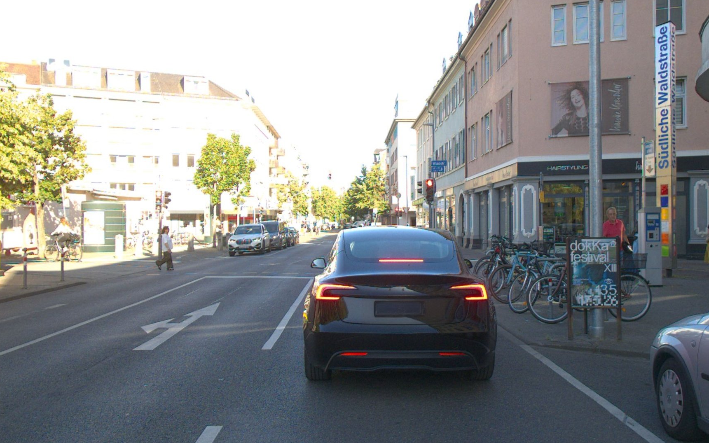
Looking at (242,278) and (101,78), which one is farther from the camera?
(101,78)

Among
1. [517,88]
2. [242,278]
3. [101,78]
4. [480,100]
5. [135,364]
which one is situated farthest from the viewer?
[101,78]

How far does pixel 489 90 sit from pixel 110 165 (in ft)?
192

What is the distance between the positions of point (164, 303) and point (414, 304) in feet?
28.6

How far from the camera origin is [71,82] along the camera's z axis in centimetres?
7972

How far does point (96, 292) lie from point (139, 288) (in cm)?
103

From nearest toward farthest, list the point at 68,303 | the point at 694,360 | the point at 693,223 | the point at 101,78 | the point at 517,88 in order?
the point at 694,360
the point at 68,303
the point at 693,223
the point at 517,88
the point at 101,78

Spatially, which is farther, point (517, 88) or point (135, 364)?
point (517, 88)

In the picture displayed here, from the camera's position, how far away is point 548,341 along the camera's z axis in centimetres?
844

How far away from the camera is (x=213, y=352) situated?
312 inches

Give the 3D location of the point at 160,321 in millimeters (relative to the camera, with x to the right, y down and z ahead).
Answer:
(-3062, 1507, 10633)

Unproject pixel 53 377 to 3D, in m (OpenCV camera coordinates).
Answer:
(-3.02, 1.49, 6.79)

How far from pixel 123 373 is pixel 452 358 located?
3.43 m

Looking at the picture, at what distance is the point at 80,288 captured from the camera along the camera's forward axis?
17.6 metres

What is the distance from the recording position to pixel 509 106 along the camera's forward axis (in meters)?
28.7

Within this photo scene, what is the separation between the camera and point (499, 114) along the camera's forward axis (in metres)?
30.7

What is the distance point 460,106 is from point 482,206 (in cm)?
783

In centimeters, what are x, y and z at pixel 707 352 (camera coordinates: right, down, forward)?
(234, 83, 433)

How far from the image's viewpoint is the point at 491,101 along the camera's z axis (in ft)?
106

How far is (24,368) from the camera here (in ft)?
24.3

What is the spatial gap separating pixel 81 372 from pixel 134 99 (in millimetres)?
78373

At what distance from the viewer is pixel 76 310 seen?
12.9 meters

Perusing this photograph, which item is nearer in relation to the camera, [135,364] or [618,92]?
[135,364]
